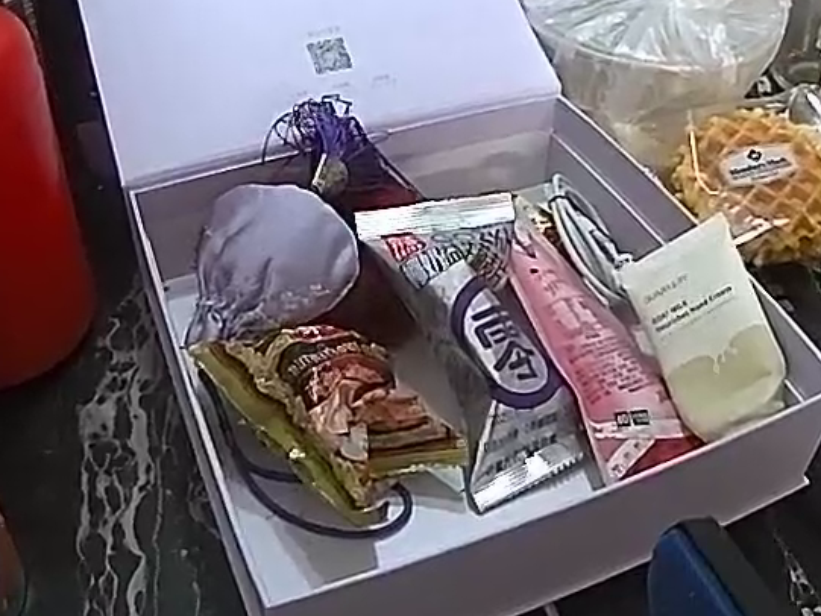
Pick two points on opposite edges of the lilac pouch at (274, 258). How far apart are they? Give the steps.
Actual span ≈ 6.2 cm
Endpoints: (198, 266), (356, 250)
Apparent span = sqrt((356 - 198)^2 + (266 - 250)^2) = 159 px
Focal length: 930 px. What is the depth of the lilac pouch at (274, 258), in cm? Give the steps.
Depth = focal length * actual span / apparent span = 930 * 6.2 / 159 = 36.3 cm
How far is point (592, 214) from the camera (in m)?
0.446
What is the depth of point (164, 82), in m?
0.434
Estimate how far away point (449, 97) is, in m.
0.447
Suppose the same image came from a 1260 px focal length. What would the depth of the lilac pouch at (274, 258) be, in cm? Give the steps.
Depth = focal length * actual span / apparent span = 1260 * 6.2 / 159 = 49.1 cm
